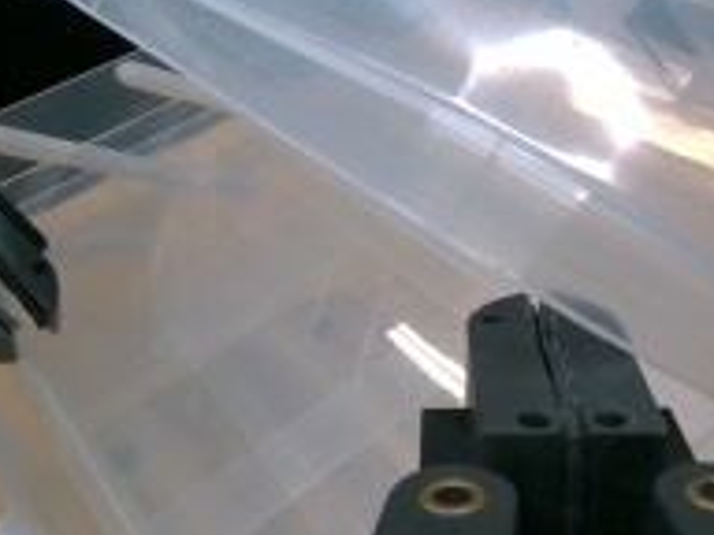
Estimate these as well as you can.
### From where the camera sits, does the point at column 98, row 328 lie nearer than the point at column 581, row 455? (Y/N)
N

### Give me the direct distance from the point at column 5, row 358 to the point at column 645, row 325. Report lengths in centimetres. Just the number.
17.4

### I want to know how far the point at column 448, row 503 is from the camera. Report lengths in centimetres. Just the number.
6.8

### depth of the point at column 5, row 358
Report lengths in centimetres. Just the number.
21.6

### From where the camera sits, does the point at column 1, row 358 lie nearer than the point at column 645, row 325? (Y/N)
N

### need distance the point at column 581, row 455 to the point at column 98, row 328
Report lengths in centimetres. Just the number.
37.3

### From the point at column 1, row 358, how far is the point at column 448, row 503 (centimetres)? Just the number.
17.0

